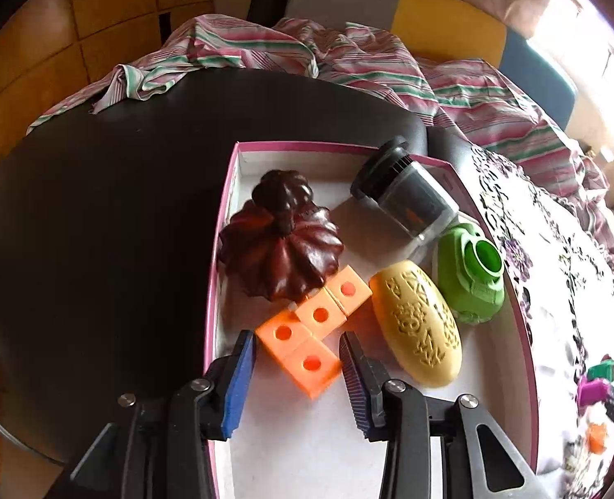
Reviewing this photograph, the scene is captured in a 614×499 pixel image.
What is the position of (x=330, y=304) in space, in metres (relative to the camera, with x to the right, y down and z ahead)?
(0.011, 0.026, 0.121)

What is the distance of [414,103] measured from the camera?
428 millimetres

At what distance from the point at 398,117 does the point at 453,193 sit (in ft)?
0.622

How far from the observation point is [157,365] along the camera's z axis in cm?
11.5

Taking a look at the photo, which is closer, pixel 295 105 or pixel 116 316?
pixel 116 316

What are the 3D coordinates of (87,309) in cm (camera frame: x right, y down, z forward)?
(-15.2, 3.8, 12.3)

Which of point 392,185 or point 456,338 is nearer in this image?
point 456,338

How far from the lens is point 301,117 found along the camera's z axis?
0.271 metres

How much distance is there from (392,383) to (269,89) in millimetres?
374

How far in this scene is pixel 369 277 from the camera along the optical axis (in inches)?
6.15

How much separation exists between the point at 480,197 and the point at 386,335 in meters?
0.221

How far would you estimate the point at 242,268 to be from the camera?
11.7 cm

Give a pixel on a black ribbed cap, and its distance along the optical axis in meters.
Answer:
[381, 169], 0.151 meters

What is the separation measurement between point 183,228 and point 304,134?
0.520 ft

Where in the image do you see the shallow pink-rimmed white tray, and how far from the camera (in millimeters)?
[497,366], 129 millimeters

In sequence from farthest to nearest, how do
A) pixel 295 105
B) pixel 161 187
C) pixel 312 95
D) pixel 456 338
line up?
1. pixel 312 95
2. pixel 295 105
3. pixel 161 187
4. pixel 456 338

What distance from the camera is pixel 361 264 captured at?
16.1cm

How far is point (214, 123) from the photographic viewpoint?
249 mm

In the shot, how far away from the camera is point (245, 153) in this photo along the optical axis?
7.00 inches
